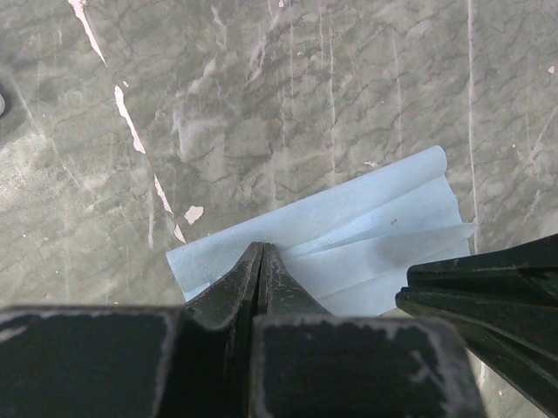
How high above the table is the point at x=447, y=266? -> Its height is 1.9 inches.
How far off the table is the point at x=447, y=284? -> It's 1.9 inches up.
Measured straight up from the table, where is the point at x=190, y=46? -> Its height is 0.0 inches.
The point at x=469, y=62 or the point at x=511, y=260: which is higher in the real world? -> The point at x=511, y=260 is higher.
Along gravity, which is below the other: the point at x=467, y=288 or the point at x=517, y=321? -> The point at x=467, y=288 is lower.
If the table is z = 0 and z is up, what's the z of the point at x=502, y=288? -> It's 2.6 inches up.
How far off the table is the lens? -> The camera is at 6.1 inches.
